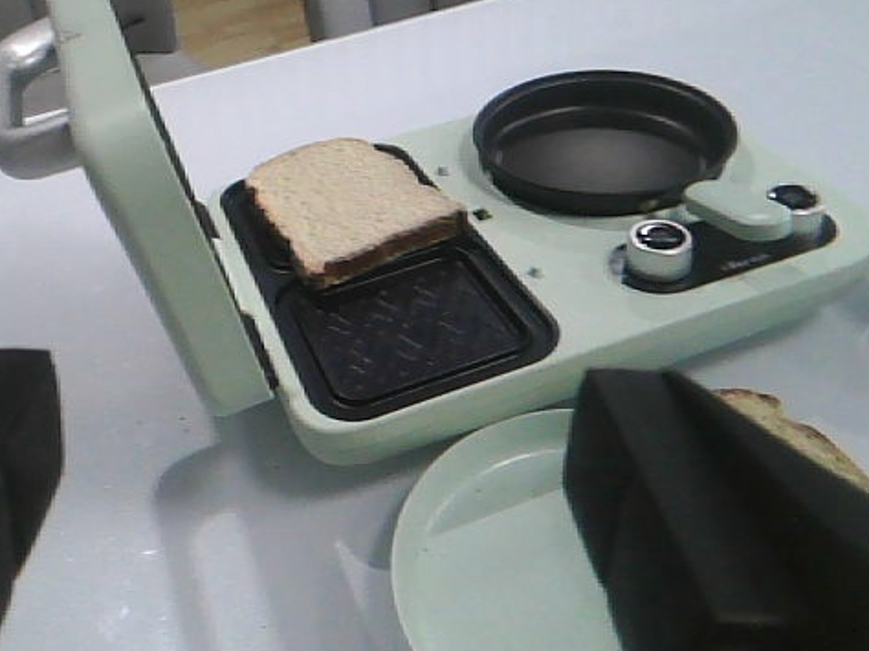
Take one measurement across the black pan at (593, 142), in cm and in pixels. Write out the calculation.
Actual size ≈ 16.0 cm
Edges: (475, 143), (736, 143)
Size in pixels = 736 - 475 = 261 px
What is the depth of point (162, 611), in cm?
43.2
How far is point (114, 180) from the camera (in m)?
0.33
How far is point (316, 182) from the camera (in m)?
0.58
